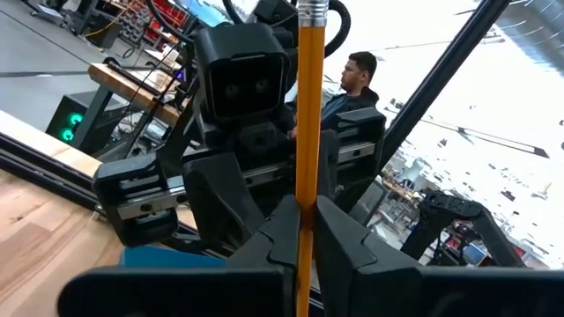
gripper-frame offset to the orange-yellow pencil at pixel (307, 106)?
Options: 0.00 metres left; 0.04 metres up; 0.01 metres back | 0.00 metres left; 0.04 metres down; 0.01 metres back
Answer: 0.00 metres left; 0.04 metres up; 0.01 metres back
